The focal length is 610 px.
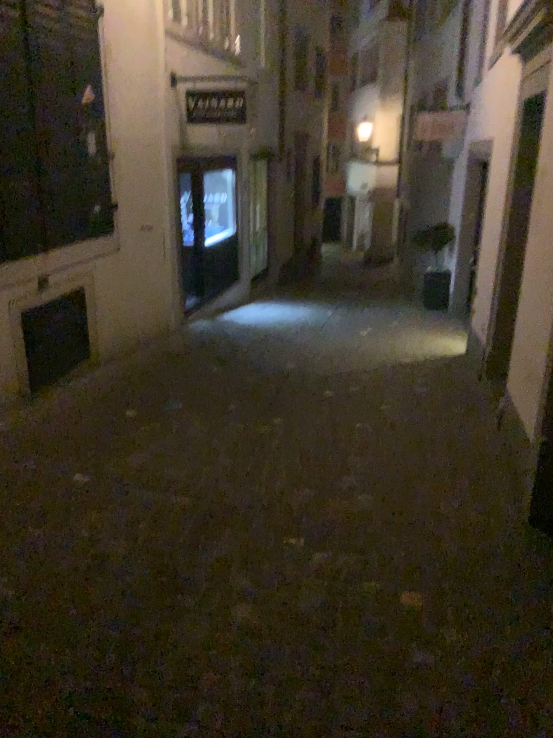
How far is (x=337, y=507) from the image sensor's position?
3033 millimetres

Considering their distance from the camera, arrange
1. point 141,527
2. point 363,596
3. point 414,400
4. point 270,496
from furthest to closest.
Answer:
point 414,400
point 270,496
point 141,527
point 363,596

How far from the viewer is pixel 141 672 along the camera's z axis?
193 centimetres

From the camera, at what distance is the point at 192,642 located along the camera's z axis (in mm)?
2057

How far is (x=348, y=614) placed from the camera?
2.25 m

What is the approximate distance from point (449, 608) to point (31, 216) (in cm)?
365

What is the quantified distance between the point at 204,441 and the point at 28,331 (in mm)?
1637

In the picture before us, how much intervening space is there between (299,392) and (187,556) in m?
2.04

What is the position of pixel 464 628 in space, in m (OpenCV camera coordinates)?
(0.67, 0.95, 2.16)

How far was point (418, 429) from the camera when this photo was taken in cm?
403

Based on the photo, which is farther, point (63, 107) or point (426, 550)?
point (63, 107)

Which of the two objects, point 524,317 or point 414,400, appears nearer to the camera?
point 524,317

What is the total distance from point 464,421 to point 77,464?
2498 mm

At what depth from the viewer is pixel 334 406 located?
169 inches

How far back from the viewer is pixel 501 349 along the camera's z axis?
4.47 m

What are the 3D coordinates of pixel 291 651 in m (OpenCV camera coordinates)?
(0.05, 0.95, 2.00)

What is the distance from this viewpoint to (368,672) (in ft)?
6.42

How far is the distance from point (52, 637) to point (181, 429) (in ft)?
6.41

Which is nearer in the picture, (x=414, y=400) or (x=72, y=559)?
(x=72, y=559)

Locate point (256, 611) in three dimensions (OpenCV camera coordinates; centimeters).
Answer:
(-7, 92, 225)

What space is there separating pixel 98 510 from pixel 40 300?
2.13 m

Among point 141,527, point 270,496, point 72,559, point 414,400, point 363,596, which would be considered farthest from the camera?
point 414,400

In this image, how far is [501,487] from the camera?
3250mm
